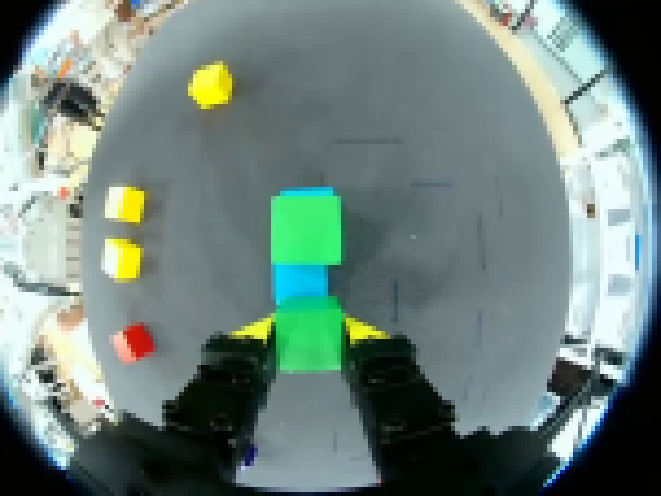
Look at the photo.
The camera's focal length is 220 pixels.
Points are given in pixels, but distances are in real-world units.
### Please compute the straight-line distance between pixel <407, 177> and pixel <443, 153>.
45 millimetres

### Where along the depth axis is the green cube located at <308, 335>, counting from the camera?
85 millimetres

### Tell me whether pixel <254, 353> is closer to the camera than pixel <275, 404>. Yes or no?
yes

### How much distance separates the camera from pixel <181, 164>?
160 millimetres

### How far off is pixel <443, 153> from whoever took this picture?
148 millimetres

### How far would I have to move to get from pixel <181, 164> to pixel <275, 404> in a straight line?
224 millimetres

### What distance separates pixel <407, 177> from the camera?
149 millimetres

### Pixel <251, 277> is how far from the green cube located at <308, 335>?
79 millimetres

